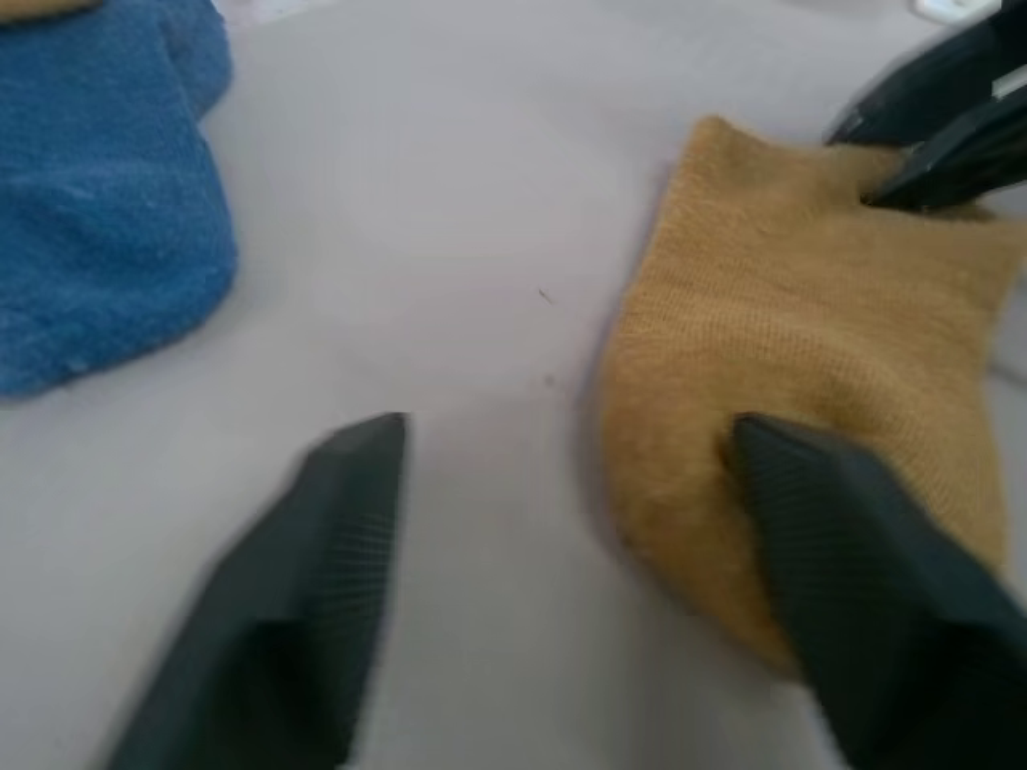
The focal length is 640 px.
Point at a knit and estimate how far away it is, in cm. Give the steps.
Position in the image: (790, 300)
Opposite edges: (600, 384), (984, 411)
Apparent span = √((984 - 600)² + (411 - 384)²) = 385 px
True span ≈ 7.5 cm
Distance = focal length × true span / apparent span = 640 × 7.5 / 385 = 12.5 cm
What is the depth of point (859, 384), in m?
0.11
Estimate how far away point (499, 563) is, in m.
0.09
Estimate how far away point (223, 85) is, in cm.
18.4
